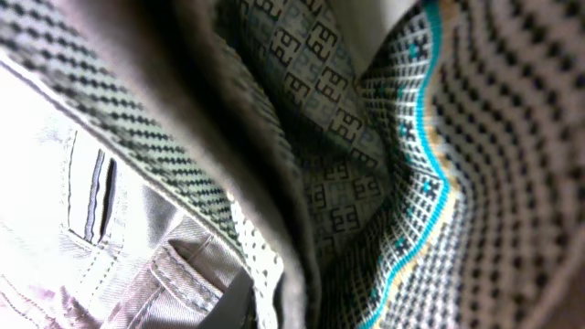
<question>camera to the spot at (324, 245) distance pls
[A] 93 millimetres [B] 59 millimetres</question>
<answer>A</answer>
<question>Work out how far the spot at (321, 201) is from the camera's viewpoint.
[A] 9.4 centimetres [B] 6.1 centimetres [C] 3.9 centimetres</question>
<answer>A</answer>
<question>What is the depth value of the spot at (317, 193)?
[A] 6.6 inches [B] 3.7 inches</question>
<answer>B</answer>
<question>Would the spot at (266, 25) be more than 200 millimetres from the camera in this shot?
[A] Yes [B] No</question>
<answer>B</answer>
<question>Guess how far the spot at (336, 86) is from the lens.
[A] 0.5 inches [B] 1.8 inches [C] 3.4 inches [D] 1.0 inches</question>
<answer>C</answer>
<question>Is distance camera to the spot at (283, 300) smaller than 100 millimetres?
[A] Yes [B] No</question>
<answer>A</answer>
